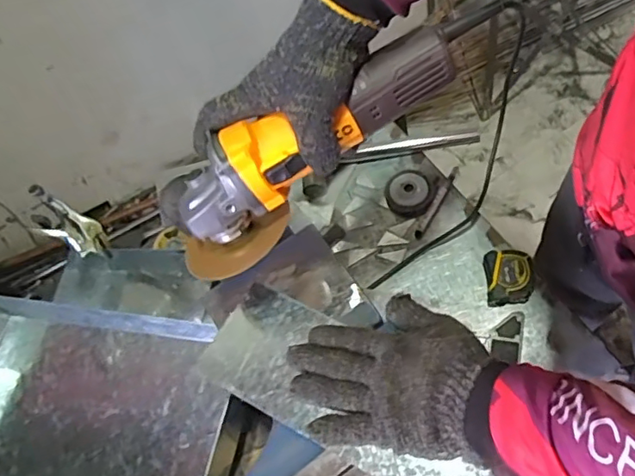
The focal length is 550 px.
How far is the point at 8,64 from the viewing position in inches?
48.15

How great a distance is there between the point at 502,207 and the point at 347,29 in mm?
1099

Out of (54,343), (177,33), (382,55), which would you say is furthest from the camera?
(177,33)

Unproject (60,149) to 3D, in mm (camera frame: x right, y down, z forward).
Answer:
(-587, -214, 1431)

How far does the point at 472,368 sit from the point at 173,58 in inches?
47.05

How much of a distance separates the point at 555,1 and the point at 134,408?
1621 millimetres

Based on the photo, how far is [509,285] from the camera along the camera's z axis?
0.720 metres

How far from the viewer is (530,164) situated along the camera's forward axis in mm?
1429

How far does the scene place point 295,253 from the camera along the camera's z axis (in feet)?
2.129

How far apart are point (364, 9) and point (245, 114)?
0.129m

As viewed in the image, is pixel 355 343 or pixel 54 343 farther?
pixel 54 343

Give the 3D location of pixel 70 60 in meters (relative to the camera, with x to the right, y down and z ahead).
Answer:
(-0.511, -0.382, 1.277)

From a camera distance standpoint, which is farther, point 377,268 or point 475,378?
point 377,268

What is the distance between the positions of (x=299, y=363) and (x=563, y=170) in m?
1.174

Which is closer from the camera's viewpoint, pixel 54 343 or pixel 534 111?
pixel 54 343

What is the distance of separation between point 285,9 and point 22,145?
67.9cm

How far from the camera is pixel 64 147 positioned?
1.431 meters

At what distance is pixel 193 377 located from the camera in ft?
2.425

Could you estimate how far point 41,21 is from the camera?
46.98 inches

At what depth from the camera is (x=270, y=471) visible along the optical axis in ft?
1.634

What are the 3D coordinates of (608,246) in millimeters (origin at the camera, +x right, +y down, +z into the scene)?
(243, 8, 421)

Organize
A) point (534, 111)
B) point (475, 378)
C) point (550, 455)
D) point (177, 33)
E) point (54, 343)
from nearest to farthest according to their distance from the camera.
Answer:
point (550, 455) → point (475, 378) → point (54, 343) → point (177, 33) → point (534, 111)

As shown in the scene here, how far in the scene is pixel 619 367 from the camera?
0.665m
